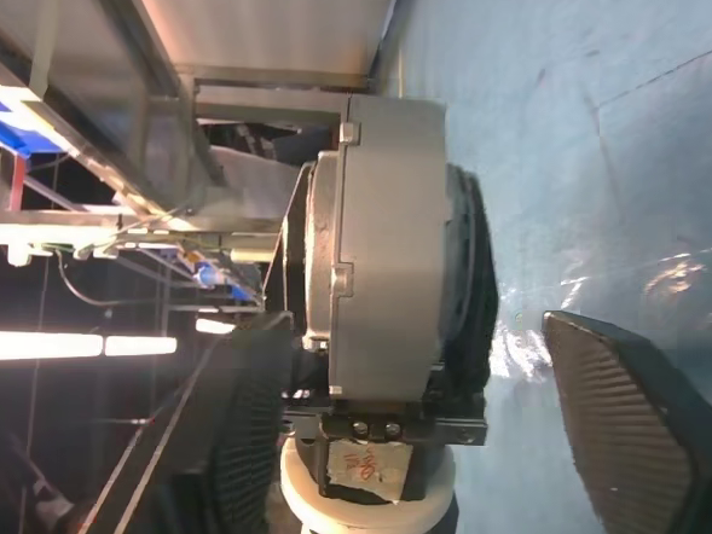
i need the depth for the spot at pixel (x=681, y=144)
14.8 centimetres
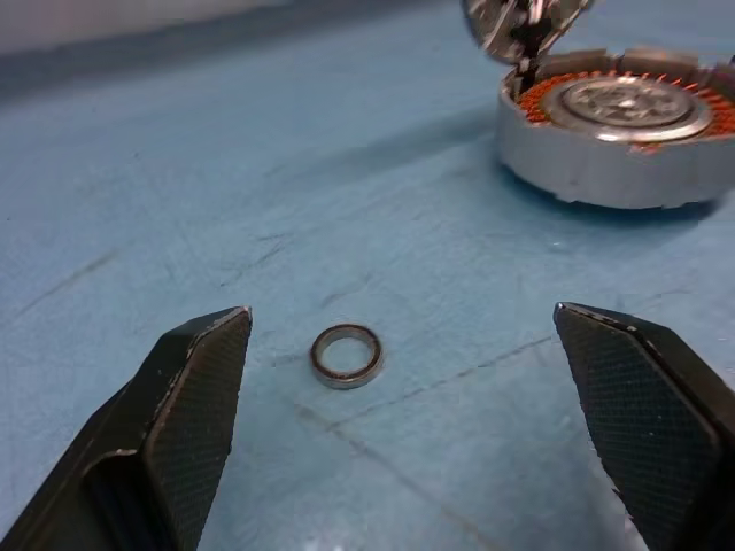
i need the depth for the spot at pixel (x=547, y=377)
12.2 centimetres
